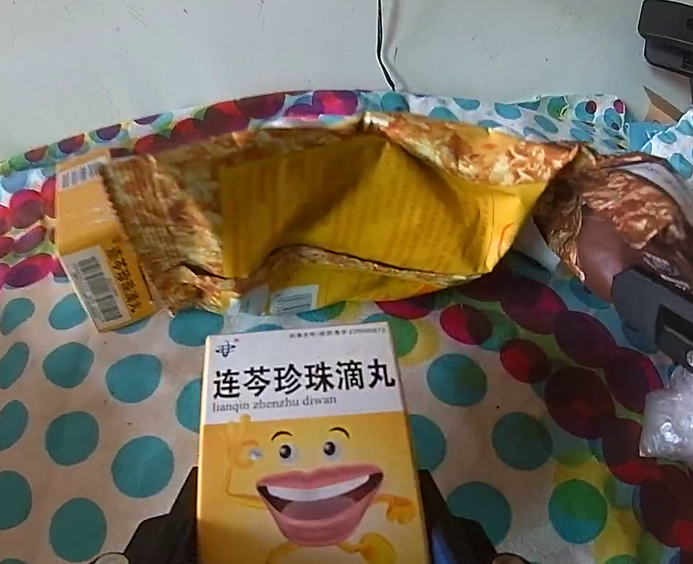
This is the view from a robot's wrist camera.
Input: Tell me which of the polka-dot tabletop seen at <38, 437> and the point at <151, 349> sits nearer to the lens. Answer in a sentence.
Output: Between the polka-dot tabletop seen at <38, 437> and the point at <151, 349>, the lens is nearest to the polka-dot tabletop seen at <38, 437>.
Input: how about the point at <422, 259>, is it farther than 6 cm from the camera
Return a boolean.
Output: true
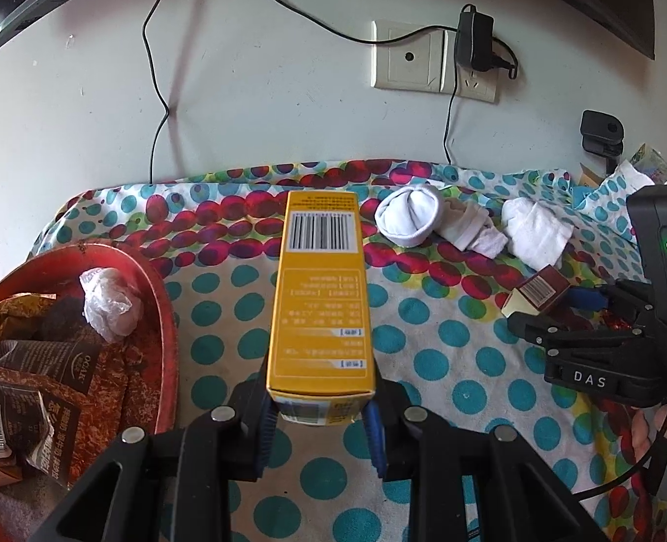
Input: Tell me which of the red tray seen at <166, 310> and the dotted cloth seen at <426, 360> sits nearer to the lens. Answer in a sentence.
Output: Between the red tray seen at <166, 310> and the dotted cloth seen at <426, 360>, the lens is nearest to the red tray.
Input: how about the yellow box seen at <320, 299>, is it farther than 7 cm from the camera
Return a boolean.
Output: true
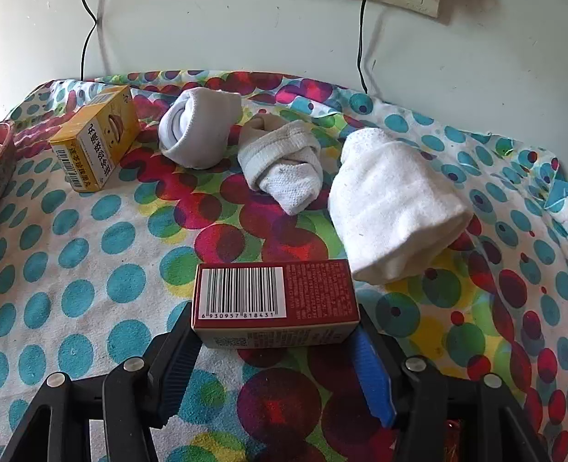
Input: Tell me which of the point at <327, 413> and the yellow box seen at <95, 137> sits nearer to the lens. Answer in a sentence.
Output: Between the point at <327, 413> and the yellow box seen at <95, 137>, the lens is nearest to the point at <327, 413>.
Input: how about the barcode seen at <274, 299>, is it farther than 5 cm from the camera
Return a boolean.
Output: true
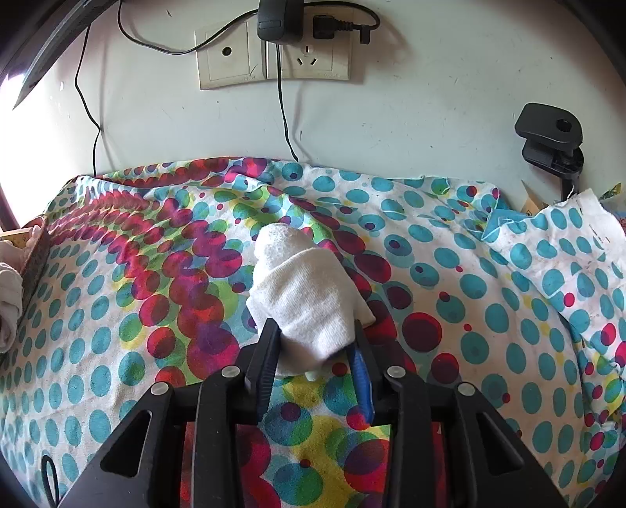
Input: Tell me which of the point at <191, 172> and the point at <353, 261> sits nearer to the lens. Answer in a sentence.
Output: Between the point at <191, 172> and the point at <353, 261>, the lens is nearest to the point at <353, 261>.
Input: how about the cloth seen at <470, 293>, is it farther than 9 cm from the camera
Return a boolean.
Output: true
